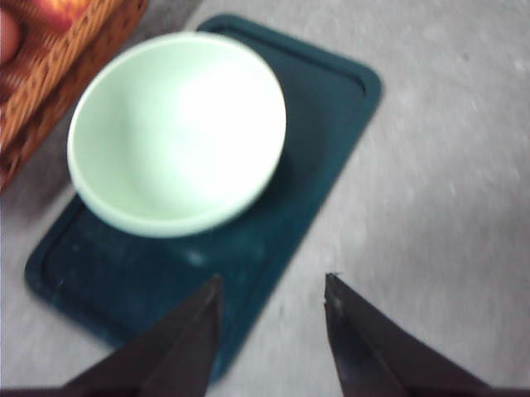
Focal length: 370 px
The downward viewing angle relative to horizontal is 71°.
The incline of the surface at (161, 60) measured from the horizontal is 61°.
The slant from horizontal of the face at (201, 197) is 13°.
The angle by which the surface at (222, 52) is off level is 60°.
